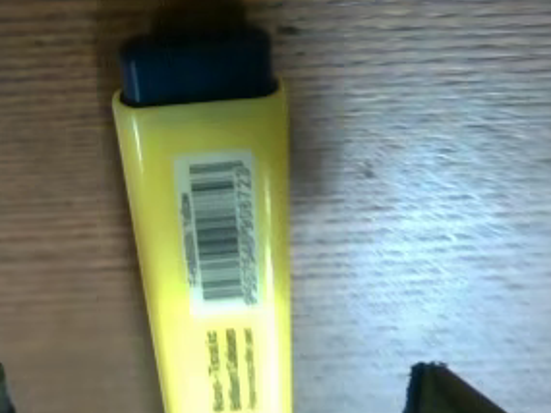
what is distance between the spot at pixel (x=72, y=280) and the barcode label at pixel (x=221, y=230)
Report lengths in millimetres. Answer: 39
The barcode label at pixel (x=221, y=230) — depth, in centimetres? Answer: 9.9
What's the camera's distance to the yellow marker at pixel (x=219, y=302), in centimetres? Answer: 10.6
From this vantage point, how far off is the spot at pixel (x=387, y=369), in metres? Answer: 0.142
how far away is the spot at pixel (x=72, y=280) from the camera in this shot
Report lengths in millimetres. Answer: 120
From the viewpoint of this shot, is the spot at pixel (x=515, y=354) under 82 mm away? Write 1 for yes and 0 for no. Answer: 0
